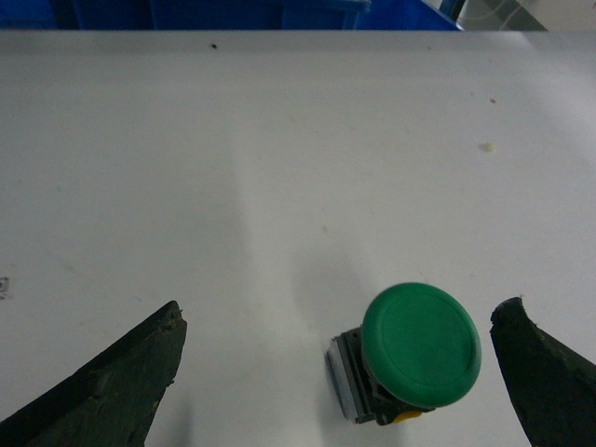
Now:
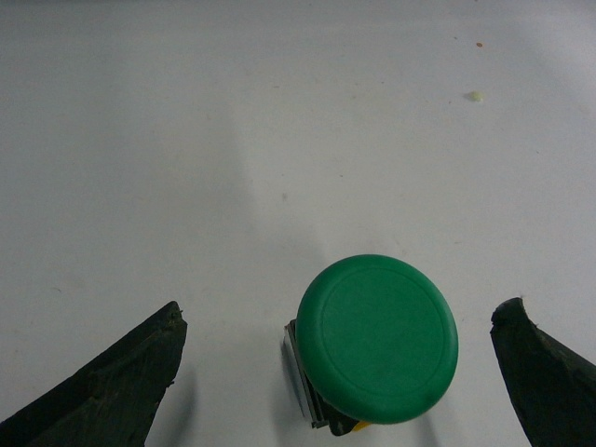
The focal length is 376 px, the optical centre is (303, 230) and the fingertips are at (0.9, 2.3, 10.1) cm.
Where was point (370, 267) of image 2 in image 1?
[416, 291]
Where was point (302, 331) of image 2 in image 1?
[367, 337]
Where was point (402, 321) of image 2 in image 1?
[439, 332]
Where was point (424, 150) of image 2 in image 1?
[444, 193]
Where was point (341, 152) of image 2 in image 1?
[372, 191]
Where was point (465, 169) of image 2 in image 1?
[480, 210]
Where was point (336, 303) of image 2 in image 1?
[392, 316]
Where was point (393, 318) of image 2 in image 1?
[432, 329]
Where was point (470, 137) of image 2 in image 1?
[485, 183]
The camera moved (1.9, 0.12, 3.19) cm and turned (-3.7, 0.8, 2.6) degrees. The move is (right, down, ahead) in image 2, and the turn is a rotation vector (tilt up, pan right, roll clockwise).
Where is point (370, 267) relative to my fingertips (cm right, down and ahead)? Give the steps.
Same point in image 1: (416, 291)
Lens distortion: small
Corrected for the turn = (416, 291) rotated by (3.7, -0.8, -2.6) degrees = (412, 261)
Parallax in x = 412 - 370 = 42 px
Pixels from centre = 412 - 303 = 109 px
Depth = (focal length * move right - pixels from centre * move ahead) / parallax = (376 * 1.9 - 109 * 3.19) / 42 = (714.4 - 347.71) / 42 = 366.69 / 42 = 8.7 cm
Right of the camera = (x - centre x) * depth / focal length = (370 - 303) * 8.7 / 376 = 1.6 cm
Down from the camera = (y - centre y) * depth / focal length = (267 - 230) * 8.7 / 376 = 0.9 cm
From the fingertips = (right, down, depth) - fingertips = (1.6, 0.9, 8.7) - (0.9, 2.3, 10.1) = (0.7, -1.4, -1.4) cm
Between the fingers? no
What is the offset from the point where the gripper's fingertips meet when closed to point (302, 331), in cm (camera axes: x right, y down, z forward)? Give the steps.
Same point in image 1: (367, 337)
Lens distortion: small
Corrected for the turn = (367, 337) rotated by (3.7, -0.8, -2.6) degrees = (365, 308)
Parallax in x = 365 - 302 = 63 px
Pixels from centre = 365 - 303 = 62 px
Depth = (focal length * move right - pixels from centre * move ahead) / parallax = (376 * 1.9 - 62 * 3.19) / 63 = (714.4 - 197.78) / 63 = 516.62 / 63 = 8.2 cm
Right of the camera = (x - centre x) * depth / focal length = (302 - 303) * 8.2 / 376 = 0.0 cm
Down from the camera = (y - centre y) * depth / focal length = (331 - 230) * 8.2 / 376 = 2.2 cm
From the fingertips = (right, down, depth) - fingertips = (0.0, 2.2, 8.2) - (0.9, 2.3, 10.1) = (-0.9, -0.1, -1.9) cm
Between the fingers? maybe
